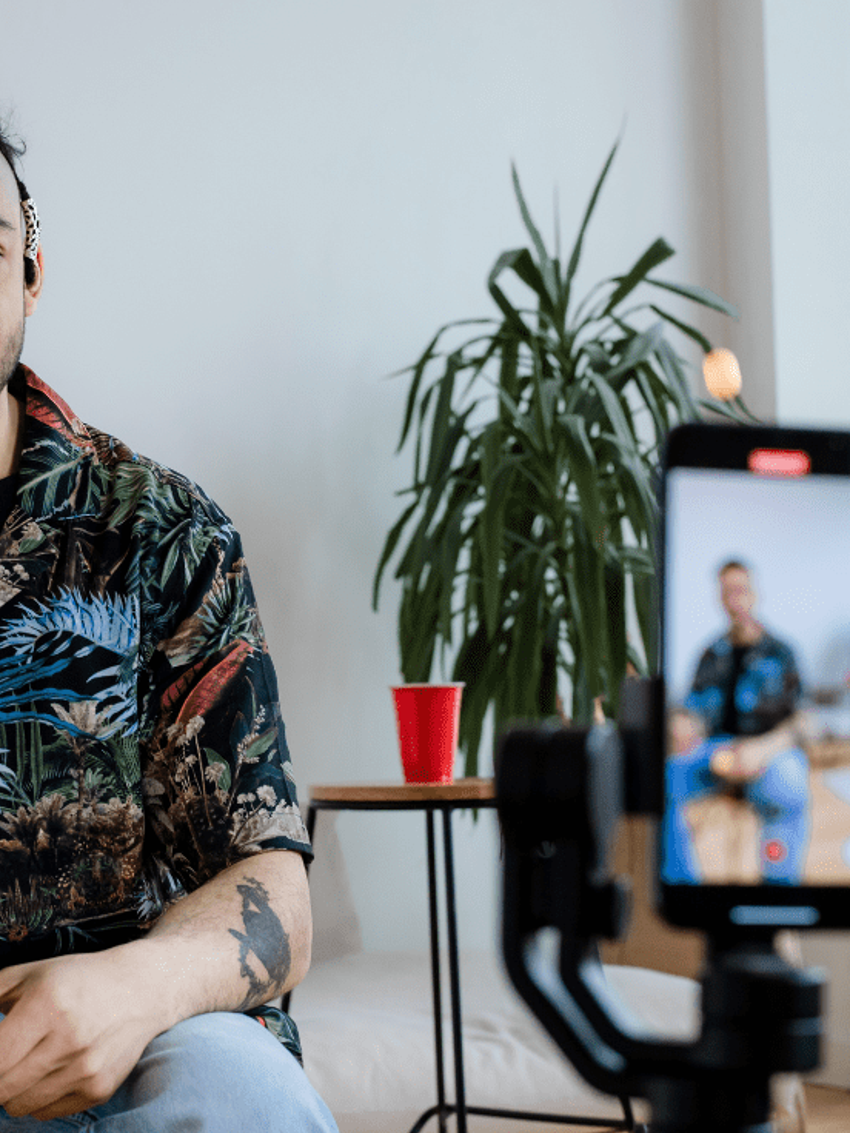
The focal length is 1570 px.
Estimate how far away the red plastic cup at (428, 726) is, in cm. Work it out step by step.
Edges: (428, 683), (428, 784)
Physical size ≈ 12.8 cm
Size in pixels = 784 - 683 = 101 px
Depth = focal length × physical size / size in pixels = 1570 × 12.8 / 101 = 199.0 cm
